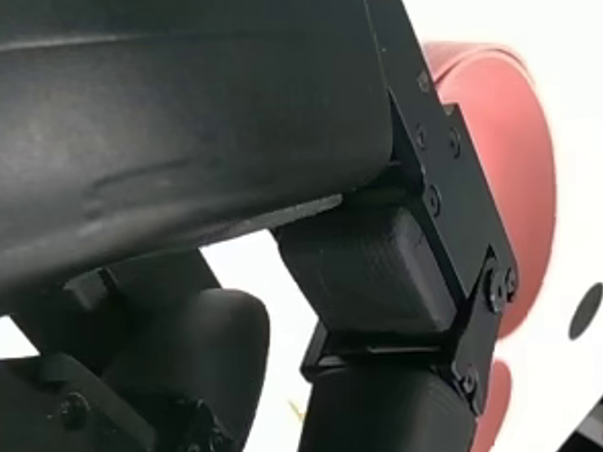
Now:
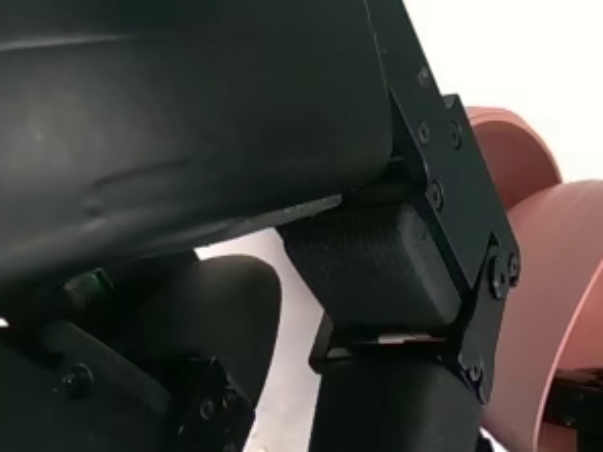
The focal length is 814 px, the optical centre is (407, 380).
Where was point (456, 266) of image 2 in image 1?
moved
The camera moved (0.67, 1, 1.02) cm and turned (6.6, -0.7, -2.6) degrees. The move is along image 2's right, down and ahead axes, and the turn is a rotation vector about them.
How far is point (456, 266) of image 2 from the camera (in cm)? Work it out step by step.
Match in image 1: it moved, so can't triangulate
Depth by eye ≈ 11.2 cm
